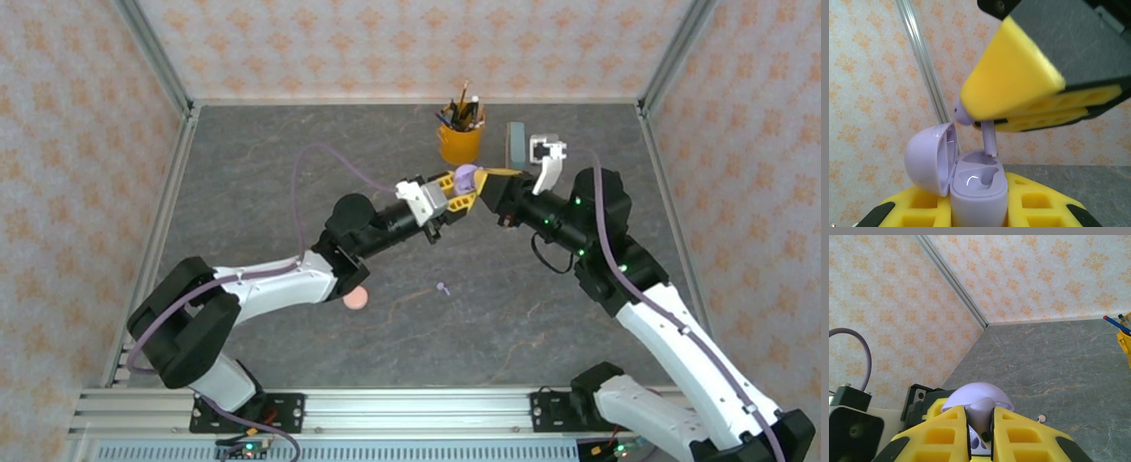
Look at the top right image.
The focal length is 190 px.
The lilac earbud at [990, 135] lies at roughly 0.083m from the camera.
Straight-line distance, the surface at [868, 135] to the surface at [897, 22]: 0.419m.
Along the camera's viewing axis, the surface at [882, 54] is 0.610m out.
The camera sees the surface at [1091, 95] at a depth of 0.074m.
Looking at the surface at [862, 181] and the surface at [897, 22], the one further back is the surface at [897, 22].
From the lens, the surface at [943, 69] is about 0.727m away.
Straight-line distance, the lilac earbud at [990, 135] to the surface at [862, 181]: 0.566m.
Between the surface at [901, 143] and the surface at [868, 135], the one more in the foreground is the surface at [868, 135].
